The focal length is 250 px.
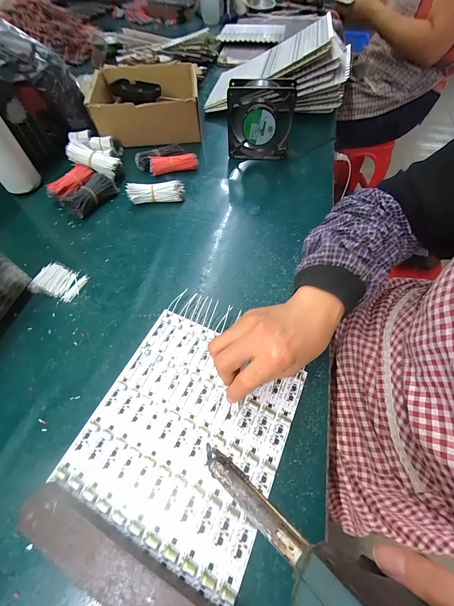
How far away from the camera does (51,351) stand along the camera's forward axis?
31.2 centimetres

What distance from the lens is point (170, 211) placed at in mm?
450

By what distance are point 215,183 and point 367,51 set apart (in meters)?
0.941

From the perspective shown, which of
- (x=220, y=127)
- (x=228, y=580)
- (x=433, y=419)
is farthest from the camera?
(x=220, y=127)

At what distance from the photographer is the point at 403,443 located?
0.288 meters

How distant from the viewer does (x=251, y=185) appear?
493mm

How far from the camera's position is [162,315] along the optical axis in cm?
32.8

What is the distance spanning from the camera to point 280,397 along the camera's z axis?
0.274m

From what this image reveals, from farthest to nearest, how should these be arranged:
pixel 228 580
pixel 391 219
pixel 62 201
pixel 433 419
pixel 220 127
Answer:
1. pixel 220 127
2. pixel 62 201
3. pixel 391 219
4. pixel 433 419
5. pixel 228 580

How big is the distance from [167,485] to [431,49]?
1228mm

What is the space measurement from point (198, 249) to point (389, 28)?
3.532ft

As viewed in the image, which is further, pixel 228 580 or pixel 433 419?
pixel 433 419

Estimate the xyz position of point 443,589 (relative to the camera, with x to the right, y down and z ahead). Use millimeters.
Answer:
(118, 156, 135)

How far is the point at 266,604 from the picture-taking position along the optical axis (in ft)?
0.645

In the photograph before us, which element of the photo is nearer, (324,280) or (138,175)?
(324,280)

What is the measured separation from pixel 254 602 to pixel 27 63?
31.63 inches

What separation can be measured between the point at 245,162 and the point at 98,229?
0.326 m

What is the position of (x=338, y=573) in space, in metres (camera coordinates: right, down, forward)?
(0.056, 0.136, 0.124)

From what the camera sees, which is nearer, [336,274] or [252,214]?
[336,274]

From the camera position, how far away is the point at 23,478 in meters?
0.239

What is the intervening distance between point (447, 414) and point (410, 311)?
147 mm

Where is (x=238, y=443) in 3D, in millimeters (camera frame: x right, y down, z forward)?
(11, 144, 252)

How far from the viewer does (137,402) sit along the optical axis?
0.898ft
